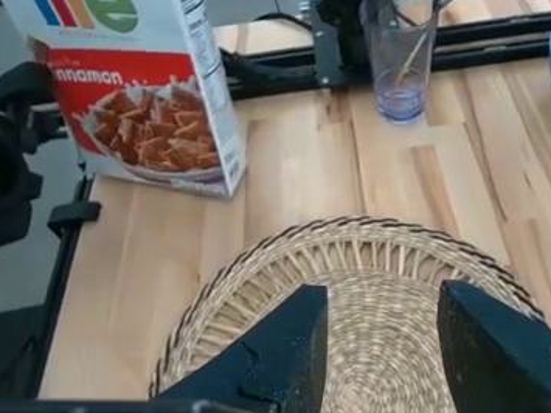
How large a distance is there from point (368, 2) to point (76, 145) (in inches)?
14.76

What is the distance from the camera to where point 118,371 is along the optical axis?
0.501 metres

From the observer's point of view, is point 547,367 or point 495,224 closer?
point 547,367

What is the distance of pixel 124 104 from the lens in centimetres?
53.3

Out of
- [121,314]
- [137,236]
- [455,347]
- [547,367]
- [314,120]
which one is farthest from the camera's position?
[314,120]

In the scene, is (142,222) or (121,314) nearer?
(121,314)

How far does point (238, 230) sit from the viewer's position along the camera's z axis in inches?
22.61

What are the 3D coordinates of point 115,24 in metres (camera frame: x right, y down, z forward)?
(-0.137, -0.159, 0.459)

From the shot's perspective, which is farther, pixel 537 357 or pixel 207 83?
pixel 207 83

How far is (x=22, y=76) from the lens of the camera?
0.499 metres

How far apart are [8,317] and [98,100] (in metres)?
1.353

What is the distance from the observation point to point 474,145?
0.580 metres

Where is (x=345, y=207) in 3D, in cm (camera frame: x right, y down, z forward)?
(8.0, 0.1, 56.3)

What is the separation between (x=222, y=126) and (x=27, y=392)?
0.317 meters

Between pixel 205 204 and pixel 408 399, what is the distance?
0.319 m

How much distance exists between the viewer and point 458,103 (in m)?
0.626

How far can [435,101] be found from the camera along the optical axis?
637 millimetres

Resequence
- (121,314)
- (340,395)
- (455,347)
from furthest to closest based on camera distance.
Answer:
1. (121,314)
2. (340,395)
3. (455,347)

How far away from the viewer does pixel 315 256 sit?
0.526 meters

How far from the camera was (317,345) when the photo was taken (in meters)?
0.084

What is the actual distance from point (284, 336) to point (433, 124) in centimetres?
58.4

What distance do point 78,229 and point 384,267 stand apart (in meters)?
0.364

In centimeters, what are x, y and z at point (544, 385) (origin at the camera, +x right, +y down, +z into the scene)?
(3.4, 2.3, 6.0)
